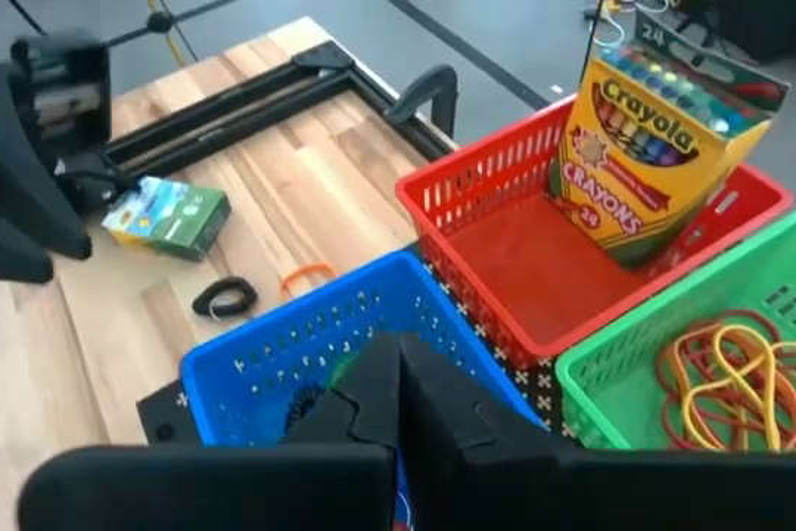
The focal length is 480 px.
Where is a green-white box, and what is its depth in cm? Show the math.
Position in the image: (170, 220)
Edge pixels: (116, 202), (220, 229)
Apparent size = √((220 − 116)² + (229 − 202)²) = 107 px
Physical size ≈ 11.2 cm
Depth = focal length × physical size ÷ apparent size = 480 × 11.2 ÷ 107 = 50.2 cm
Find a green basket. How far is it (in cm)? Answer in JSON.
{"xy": [714, 370], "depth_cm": 22.0}
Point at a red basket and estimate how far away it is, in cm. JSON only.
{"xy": [507, 221], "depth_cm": 29.2}
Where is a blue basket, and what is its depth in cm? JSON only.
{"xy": [274, 362], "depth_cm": 22.5}
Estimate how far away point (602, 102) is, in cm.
22.8
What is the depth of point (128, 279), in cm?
46.5
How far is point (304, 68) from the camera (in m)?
0.598
